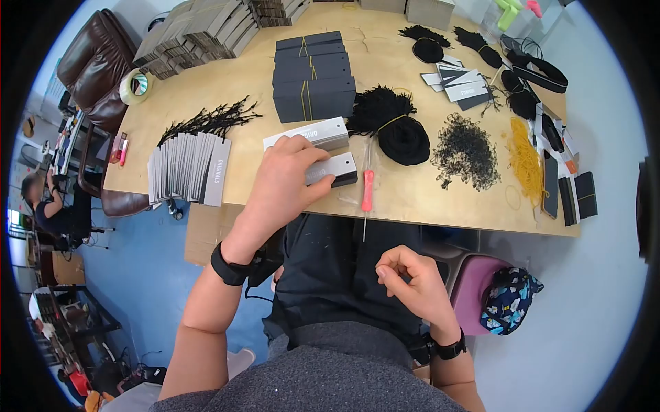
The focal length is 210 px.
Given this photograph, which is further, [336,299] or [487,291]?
[487,291]

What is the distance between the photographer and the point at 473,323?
1.809 feet

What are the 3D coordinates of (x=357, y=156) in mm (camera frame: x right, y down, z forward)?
(41, -88, 331)

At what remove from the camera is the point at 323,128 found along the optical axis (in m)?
0.297

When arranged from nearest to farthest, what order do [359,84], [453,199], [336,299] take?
[453,199]
[359,84]
[336,299]

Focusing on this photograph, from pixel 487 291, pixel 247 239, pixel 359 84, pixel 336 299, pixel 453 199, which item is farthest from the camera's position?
pixel 487 291

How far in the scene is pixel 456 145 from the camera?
1.079 ft

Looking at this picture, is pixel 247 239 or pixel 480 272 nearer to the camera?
pixel 247 239

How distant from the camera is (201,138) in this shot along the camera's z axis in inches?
12.80

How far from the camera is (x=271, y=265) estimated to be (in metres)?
0.280

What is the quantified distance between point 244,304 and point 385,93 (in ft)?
3.679

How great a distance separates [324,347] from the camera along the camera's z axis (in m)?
0.313

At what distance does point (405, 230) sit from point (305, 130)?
277 mm

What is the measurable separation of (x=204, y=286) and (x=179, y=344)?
0.349 ft

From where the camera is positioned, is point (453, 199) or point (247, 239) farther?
point (453, 199)

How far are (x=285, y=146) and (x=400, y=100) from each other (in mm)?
228

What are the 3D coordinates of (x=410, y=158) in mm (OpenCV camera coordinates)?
(120, -80, 301)

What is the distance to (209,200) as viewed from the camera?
317mm

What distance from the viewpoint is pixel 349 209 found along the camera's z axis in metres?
0.319

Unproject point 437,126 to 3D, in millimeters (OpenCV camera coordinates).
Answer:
(198, -158, 338)

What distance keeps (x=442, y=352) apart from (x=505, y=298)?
0.387 meters

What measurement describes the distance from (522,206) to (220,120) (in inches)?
25.31

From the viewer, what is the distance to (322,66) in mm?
284
